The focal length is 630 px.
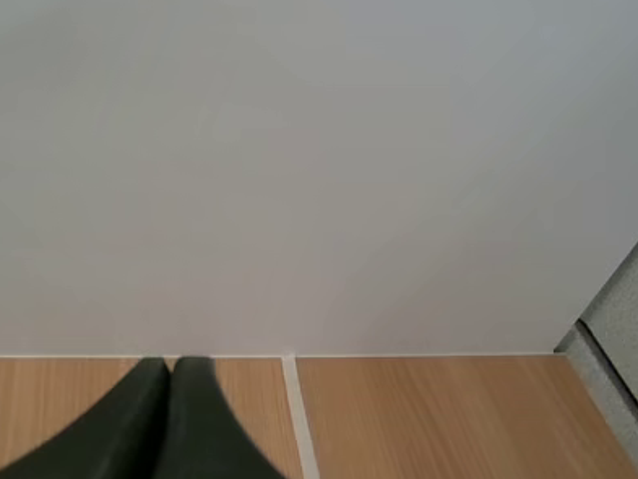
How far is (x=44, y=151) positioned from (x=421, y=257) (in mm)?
282

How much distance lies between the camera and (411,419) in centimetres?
53.3

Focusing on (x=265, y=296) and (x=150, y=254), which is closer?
(x=150, y=254)

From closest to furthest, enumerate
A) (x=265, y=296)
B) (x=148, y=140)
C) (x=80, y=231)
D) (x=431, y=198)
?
(x=148, y=140) < (x=80, y=231) < (x=431, y=198) < (x=265, y=296)

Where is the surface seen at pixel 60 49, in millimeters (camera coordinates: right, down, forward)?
(-135, -100, 313)

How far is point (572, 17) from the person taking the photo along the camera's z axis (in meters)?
0.36

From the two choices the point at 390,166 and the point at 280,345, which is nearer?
the point at 390,166

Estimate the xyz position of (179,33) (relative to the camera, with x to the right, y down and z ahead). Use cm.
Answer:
(-7.3, -10.8, 31.9)

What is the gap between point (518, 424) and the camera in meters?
0.55

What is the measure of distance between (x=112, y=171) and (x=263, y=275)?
0.15 meters

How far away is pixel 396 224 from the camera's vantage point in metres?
0.46

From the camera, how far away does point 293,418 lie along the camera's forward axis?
1.672 ft

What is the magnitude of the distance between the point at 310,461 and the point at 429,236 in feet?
0.63

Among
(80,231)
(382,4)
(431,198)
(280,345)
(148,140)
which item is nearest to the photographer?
(382,4)

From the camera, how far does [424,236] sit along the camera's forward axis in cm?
47.4

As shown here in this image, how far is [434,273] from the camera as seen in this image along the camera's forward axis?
20.01 inches

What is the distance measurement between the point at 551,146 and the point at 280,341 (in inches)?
10.24

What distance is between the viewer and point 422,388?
22.06 inches

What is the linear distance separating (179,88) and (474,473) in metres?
0.37

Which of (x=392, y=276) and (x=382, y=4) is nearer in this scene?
(x=382, y=4)

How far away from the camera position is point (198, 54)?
330 millimetres

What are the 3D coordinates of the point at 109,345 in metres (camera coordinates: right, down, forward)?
(-0.171, 0.087, 0.502)

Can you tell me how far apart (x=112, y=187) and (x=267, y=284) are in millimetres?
148
